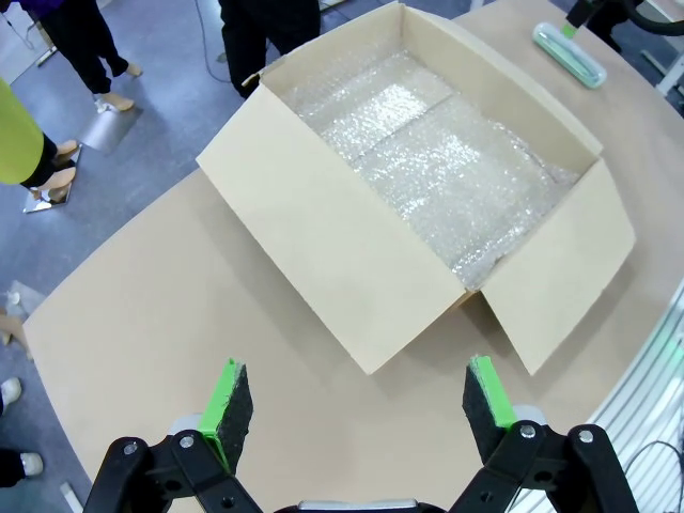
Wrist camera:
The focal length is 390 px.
From the camera's point of view, which is nearer: the spot at column 71, row 189 or the spot at column 494, row 28? Reply in plain English.
Answer: The spot at column 494, row 28 is nearer.
Please tell me the depth of the mint-green case at pixel column 570, row 53 as seen from the camera. Reply in plain English.
Answer: 21.8 inches from the camera.
Relative to the camera, is the spot at column 568, row 307 farther off than the spot at column 30, row 355?
Answer: no
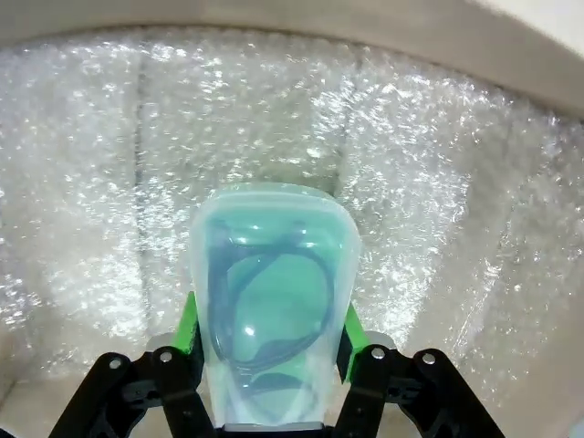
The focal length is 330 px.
From the camera's point of view, which is nearer: the case at pixel column 275, row 311 or the bubble wrap at pixel column 438, row 182? Reply in plain English.
Answer: The case is nearer.
Please tell me the depth of the spot at column 369, row 358 as seen from the camera. Reply in plain English.
Answer: 3.9 inches from the camera.
Relative to the camera, is the spot at column 505, row 409 farther off than the spot at column 213, row 294?
Answer: yes
